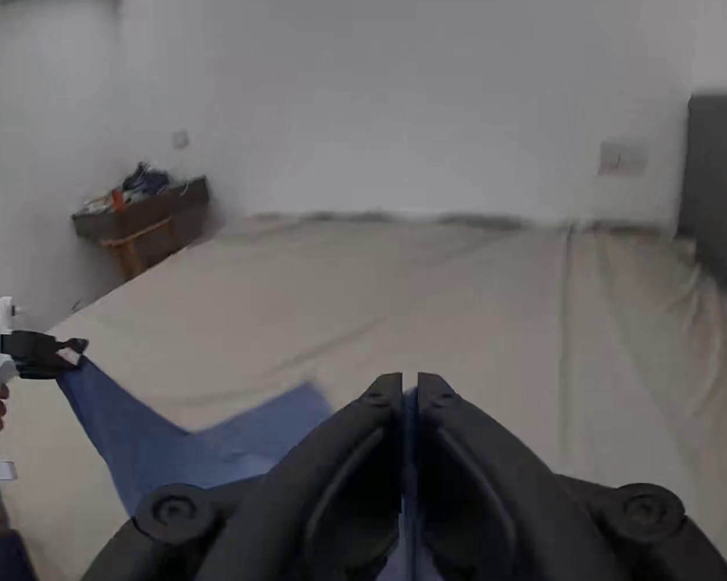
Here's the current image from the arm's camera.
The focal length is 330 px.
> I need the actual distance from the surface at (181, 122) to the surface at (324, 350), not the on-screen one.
1.75 m
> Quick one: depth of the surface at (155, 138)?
1.77 m
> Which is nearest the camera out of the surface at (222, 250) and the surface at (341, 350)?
the surface at (341, 350)
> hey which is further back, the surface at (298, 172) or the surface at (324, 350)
the surface at (298, 172)
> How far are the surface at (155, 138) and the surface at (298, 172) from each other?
1.24 m
